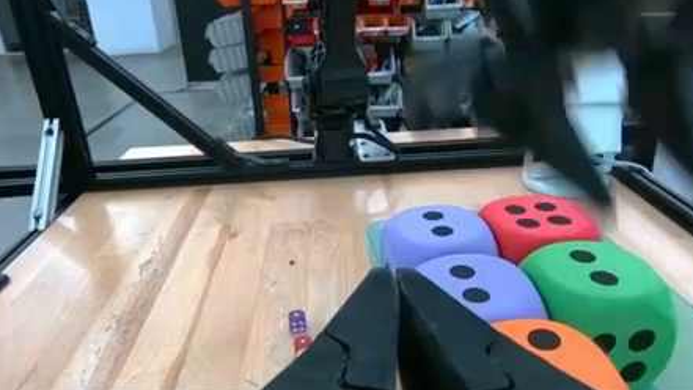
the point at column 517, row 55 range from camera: 9.9 in
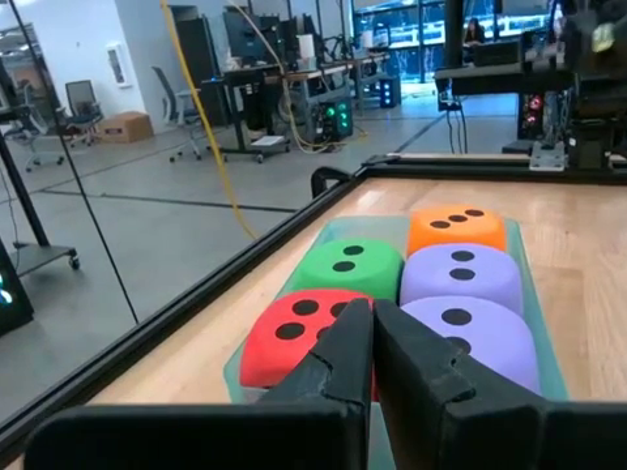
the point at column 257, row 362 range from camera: 8.9 in
